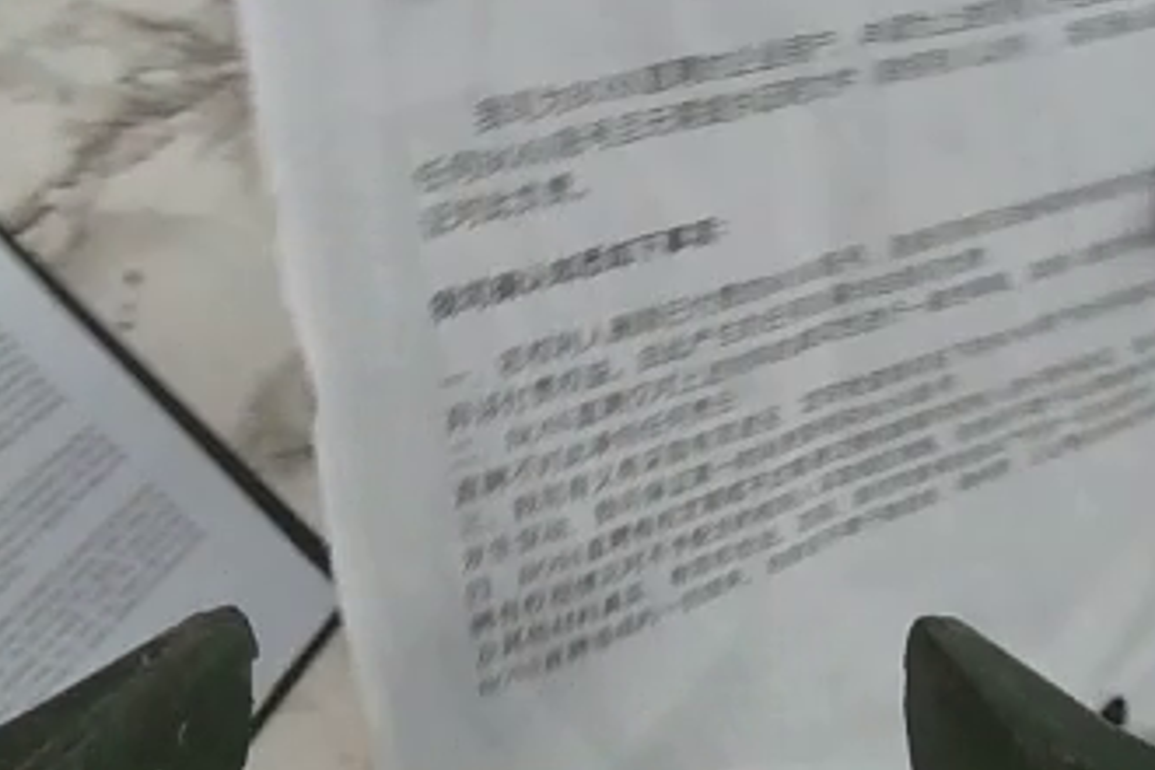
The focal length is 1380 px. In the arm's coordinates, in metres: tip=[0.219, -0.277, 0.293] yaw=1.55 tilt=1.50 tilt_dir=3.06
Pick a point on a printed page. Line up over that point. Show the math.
Printed page: pixel (754, 1)
Going straight down, the gripper lands at: (406, 741)
Offset right in the picture ≈ -0.009 m, ignoring height (the point only appears right of the landing spot because of the viewpoint)
Offset up in the picture ≈ 0.063 m
Picture right, in the arm's axes = (cos(yaw), sin(yaw)) = (cos(1.55), sin(1.55)) = (0.021, 1.000)
Picture up, in the arm's axes = (-sin(yaw), cos(yaw)) = (-1.000, 0.021)
Move = offset right × picture right + offset up × picture up = -0.009 × (0.021, 1.000) + 0.063 × (-1.000, 0.021) = (-0.063, -0.008) m
Goal = tip + move = (0.219, -0.277) + (-0.063, -0.008) = (0.156, -0.285) m
Distance to move = √((-0.063)² + (-0.008)²) = 0.064 m
Lined up before the move (within 0.02 m)? 0.064 ≥ 0.02, so no
